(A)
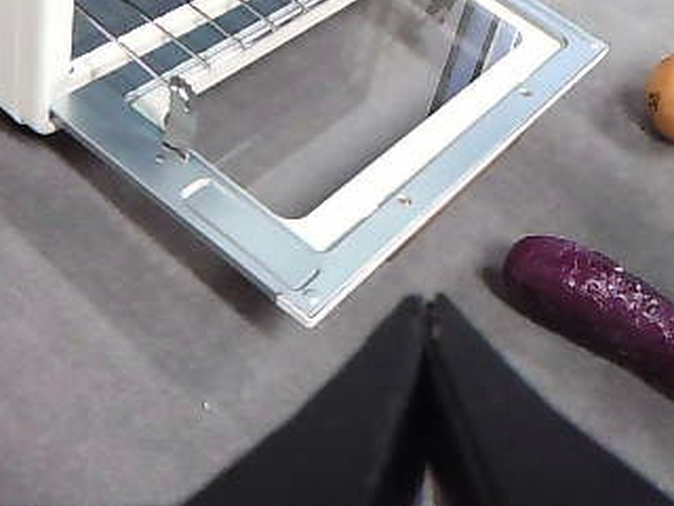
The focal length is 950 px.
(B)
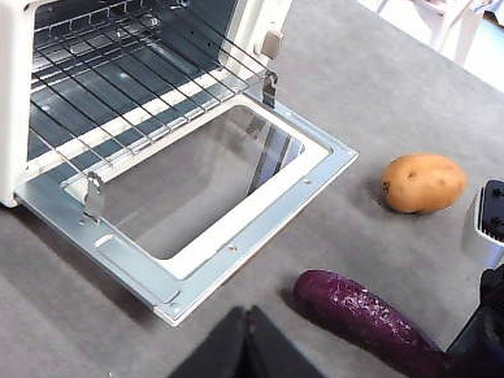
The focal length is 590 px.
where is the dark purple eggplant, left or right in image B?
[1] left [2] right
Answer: 2
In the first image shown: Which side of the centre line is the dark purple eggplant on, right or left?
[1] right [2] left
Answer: 1
